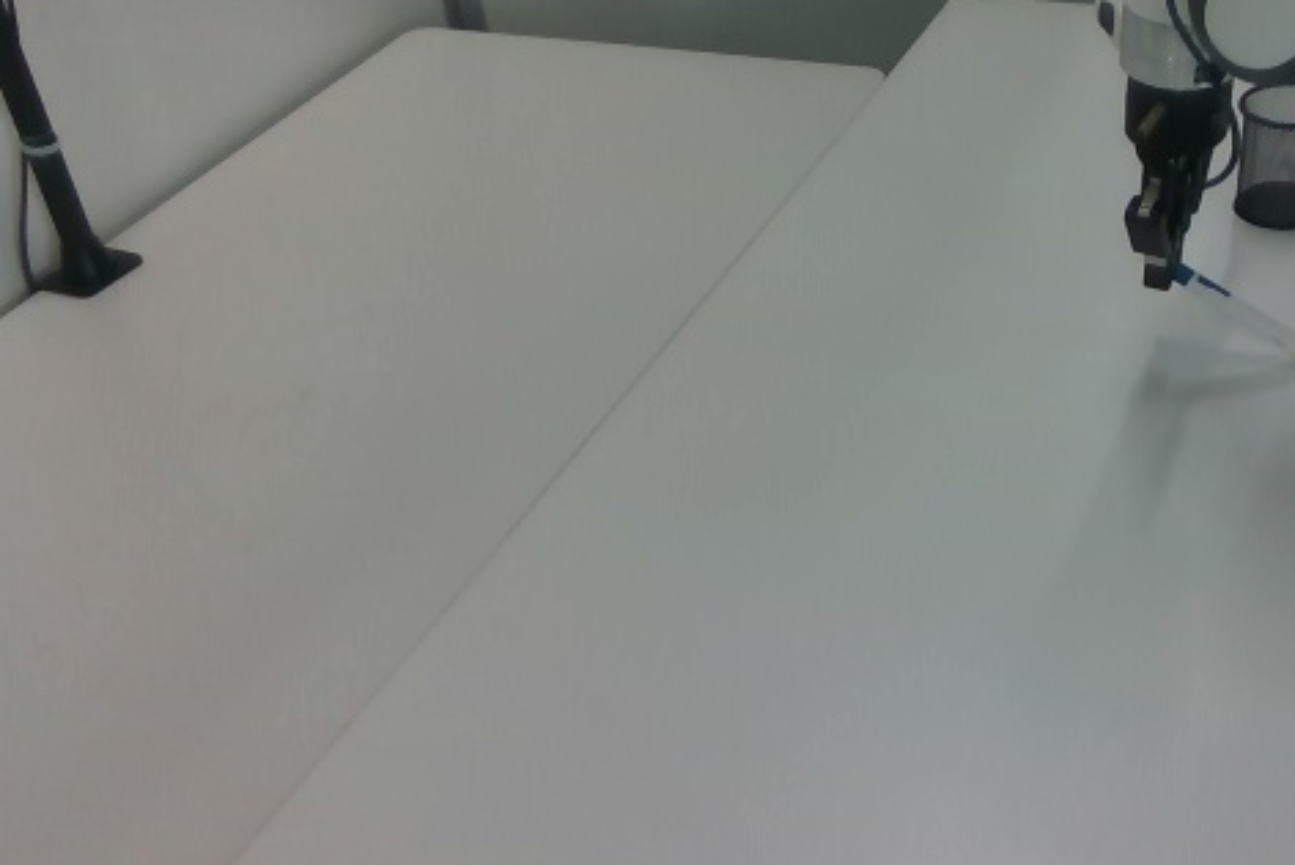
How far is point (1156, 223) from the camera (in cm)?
119.0
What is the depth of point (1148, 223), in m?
1.195
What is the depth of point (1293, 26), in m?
0.985
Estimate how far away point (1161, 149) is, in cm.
118.3
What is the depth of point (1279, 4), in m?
0.981
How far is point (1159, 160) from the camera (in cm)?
118.9
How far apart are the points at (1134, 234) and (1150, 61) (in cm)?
13.2
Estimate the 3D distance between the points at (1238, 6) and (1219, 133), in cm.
19.7
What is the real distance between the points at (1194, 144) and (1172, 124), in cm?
2.2
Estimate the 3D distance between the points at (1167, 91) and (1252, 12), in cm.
19.3
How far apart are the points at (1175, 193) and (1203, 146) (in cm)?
4.5
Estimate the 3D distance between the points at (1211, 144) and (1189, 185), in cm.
3.8
